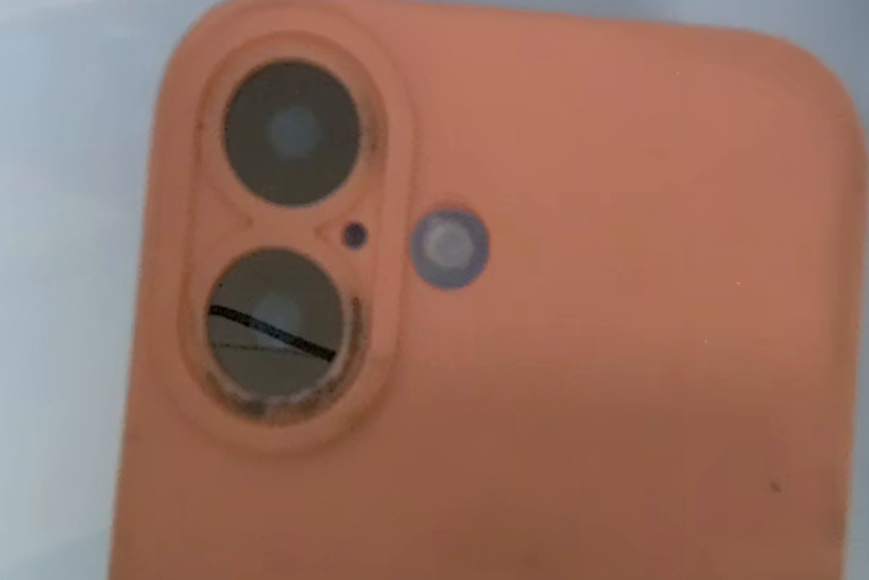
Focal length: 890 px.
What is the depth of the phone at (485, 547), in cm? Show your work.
Physical size ≈ 6.4 cm
Edge pixels: (114, 518), (842, 575)
Size in the image = √((842 − 114)² + (575 − 518)²) = 730 px
Depth = focal length × physical size ÷ size in the image = 890 × 6.4 ÷ 730 = 7.8 cm
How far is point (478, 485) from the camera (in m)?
0.078
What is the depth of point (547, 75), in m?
0.080
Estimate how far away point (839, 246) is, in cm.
8.0
